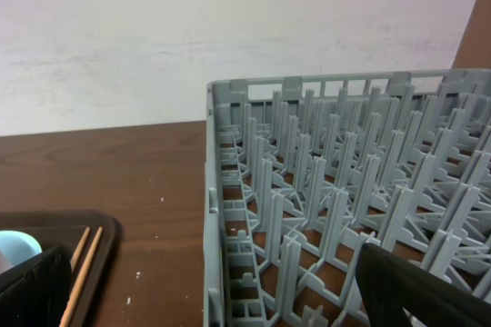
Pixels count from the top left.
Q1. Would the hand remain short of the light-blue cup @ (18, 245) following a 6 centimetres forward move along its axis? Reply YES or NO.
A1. YES

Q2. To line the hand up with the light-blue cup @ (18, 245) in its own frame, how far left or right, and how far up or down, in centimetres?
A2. left by 18 centimetres, then down by 11 centimetres

